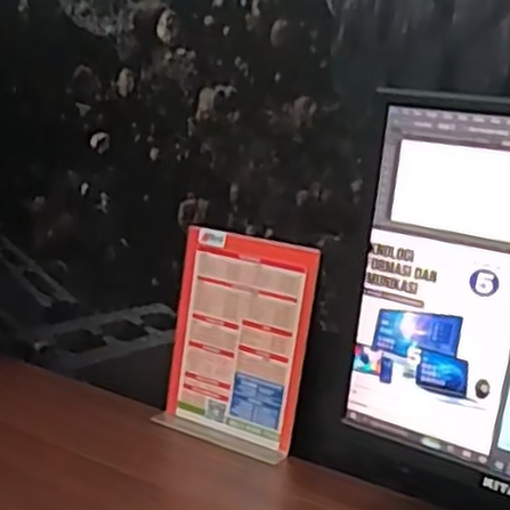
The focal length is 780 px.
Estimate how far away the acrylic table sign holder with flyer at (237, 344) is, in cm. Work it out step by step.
Edges: (257, 237), (220, 446)
Real span ≈ 21.8 cm
Apparent span = sqrt((257 - 220)^2 + (446 - 237)^2) = 212 px
Distance from the camera = focal length * real span / apparent span = 780 * 21.8 / 212 = 80.2 cm
